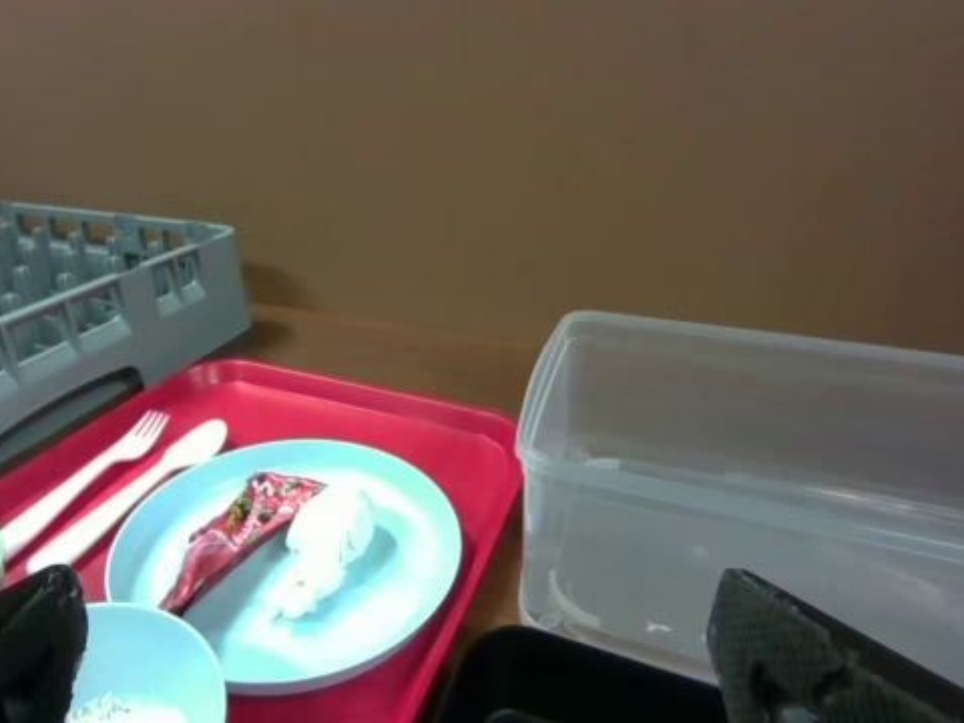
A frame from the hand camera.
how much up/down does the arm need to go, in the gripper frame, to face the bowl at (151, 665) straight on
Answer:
A correction of 15.9 cm down.
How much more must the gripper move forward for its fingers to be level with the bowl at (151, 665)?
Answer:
Close to 12.1 cm.
